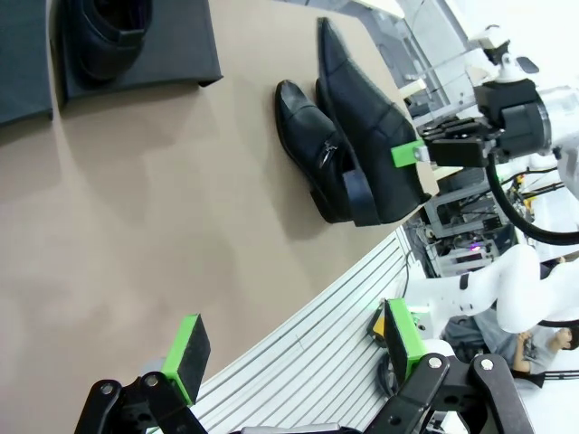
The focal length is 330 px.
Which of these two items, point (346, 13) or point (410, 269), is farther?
point (346, 13)

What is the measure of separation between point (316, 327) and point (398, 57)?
346.3 cm

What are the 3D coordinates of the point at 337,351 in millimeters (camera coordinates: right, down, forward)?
(109, 298, 715)

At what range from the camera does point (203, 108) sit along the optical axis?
46.1 cm

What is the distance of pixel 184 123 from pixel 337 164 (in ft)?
0.79

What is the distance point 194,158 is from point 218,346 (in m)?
0.26

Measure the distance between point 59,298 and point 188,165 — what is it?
0.789 ft

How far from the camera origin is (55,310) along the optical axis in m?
0.28

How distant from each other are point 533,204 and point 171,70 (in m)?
2.93

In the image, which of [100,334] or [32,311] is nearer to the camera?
[32,311]

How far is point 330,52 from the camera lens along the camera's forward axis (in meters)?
0.35

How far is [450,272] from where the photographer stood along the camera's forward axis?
2.67m

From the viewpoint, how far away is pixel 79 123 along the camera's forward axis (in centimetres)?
33.6

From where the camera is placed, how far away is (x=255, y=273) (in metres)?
0.46

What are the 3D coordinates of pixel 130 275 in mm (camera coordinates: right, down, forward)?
(-186, 62, 350)

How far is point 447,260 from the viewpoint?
104.90 inches

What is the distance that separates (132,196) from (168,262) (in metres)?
0.09

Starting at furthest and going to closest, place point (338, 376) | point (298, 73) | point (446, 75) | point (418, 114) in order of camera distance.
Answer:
point (446, 75) > point (418, 114) > point (338, 376) > point (298, 73)

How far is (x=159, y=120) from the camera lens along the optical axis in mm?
411

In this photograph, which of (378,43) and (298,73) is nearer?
(298,73)

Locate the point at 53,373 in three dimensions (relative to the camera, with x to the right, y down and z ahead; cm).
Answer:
(-25.5, 16.4, 26.2)

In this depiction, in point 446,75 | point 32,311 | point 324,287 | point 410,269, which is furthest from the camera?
point 446,75

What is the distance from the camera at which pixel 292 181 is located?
1.793 ft
